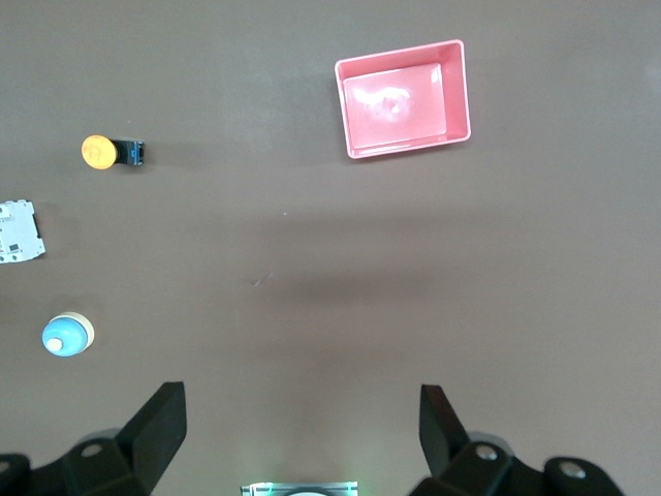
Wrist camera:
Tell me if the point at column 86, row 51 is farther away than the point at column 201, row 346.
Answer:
No.
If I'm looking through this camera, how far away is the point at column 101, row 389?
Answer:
24.7 inches.
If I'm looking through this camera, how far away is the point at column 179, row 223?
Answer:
22.0 inches.
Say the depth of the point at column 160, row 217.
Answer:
22.0 inches.
